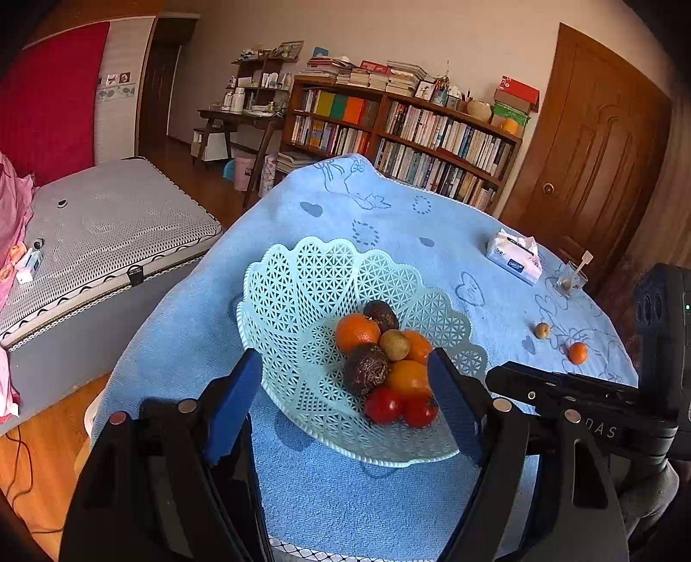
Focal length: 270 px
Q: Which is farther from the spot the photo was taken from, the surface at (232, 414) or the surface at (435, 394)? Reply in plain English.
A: Between the surface at (232, 414) and the surface at (435, 394), the more distant from the lens is the surface at (435, 394).
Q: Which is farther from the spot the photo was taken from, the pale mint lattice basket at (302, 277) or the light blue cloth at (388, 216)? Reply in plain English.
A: Between the pale mint lattice basket at (302, 277) and the light blue cloth at (388, 216), the more distant from the lens is the light blue cloth.
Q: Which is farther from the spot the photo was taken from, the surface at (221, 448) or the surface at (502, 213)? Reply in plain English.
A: Between the surface at (221, 448) and the surface at (502, 213), the more distant from the lens is the surface at (502, 213).
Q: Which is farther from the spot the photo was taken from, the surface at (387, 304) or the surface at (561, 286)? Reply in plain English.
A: Between the surface at (387, 304) and the surface at (561, 286), the more distant from the lens is the surface at (561, 286).
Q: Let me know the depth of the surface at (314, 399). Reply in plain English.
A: Along the camera's viewing axis, the surface at (314, 399) is 7.1 in out.
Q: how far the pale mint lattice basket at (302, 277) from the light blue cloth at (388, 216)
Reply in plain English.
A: In the real scene, the pale mint lattice basket at (302, 277) and the light blue cloth at (388, 216) are separated by 12.0 in, point to point.
